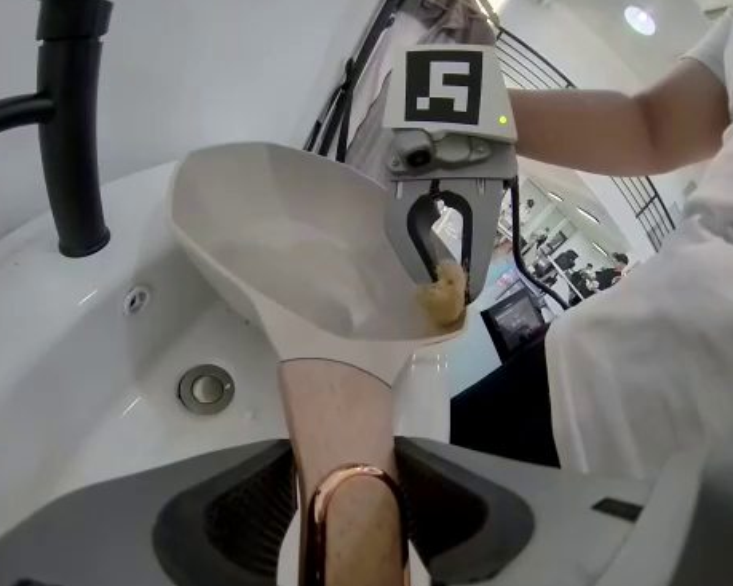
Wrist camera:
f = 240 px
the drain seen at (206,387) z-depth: 8 inches
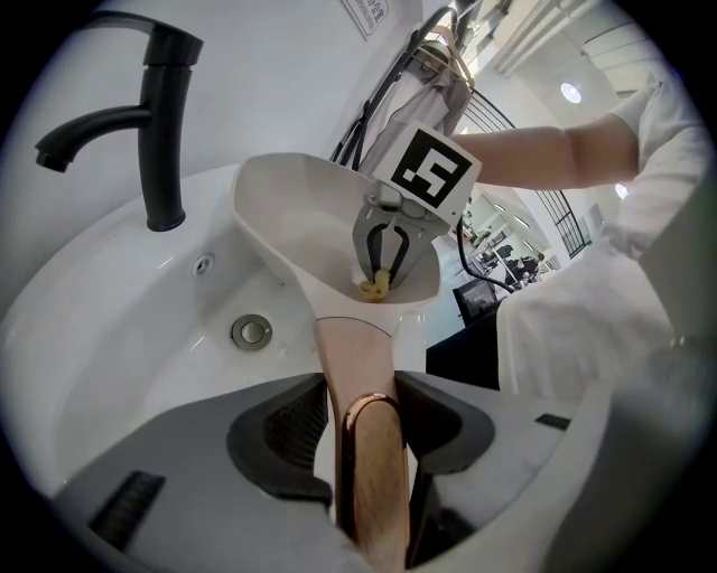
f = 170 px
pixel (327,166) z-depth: 11 inches
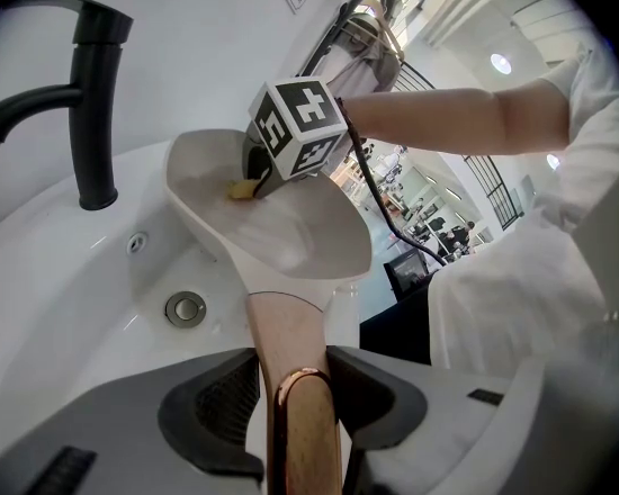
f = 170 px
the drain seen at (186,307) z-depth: 8 inches
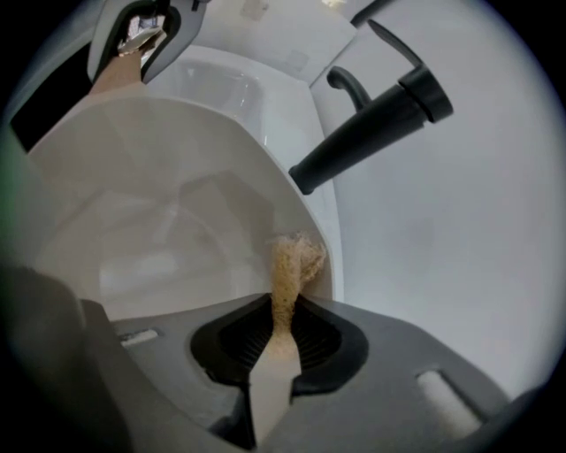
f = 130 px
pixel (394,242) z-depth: 5 inches
